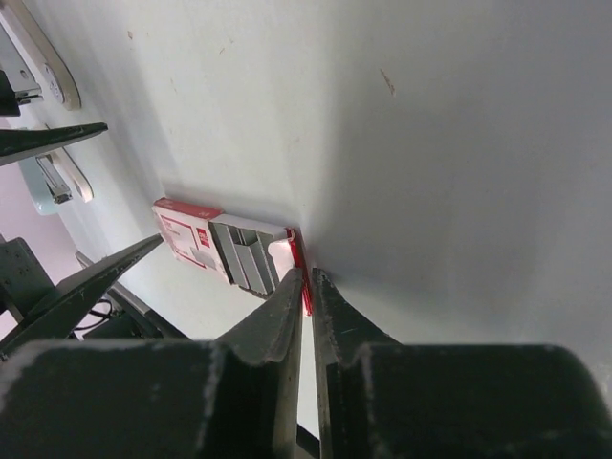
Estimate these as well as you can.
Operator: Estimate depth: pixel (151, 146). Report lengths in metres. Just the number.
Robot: 0.215
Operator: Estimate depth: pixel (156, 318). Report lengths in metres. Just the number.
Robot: 0.448
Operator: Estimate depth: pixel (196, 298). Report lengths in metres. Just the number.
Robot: 0.286
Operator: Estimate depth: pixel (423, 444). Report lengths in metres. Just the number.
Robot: 0.029
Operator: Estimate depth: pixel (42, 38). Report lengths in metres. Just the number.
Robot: 0.269
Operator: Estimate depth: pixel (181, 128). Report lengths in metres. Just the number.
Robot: 0.177
